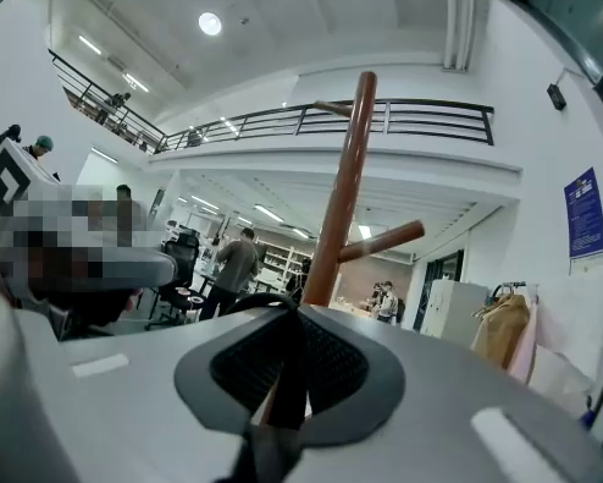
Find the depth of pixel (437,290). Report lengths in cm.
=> That's 217.3 centimetres.
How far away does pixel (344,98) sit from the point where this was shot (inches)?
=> It's about 93.6 inches away.
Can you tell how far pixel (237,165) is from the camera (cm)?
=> It's 259.7 centimetres away.
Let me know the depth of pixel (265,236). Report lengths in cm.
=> Its depth is about 694.4 centimetres.
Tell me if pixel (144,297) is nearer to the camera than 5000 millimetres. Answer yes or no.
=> Yes.
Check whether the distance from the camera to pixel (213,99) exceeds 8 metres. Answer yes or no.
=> No.
